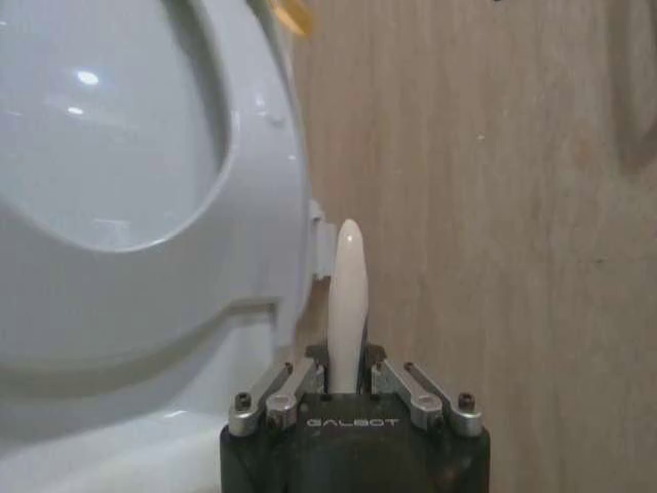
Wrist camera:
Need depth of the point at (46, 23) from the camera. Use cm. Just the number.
28.4
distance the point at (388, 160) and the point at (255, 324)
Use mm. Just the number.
378
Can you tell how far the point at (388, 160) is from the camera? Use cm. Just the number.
63.0
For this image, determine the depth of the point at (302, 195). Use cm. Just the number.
37.7
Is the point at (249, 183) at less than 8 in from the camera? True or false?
false
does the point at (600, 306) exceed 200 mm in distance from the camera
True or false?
true
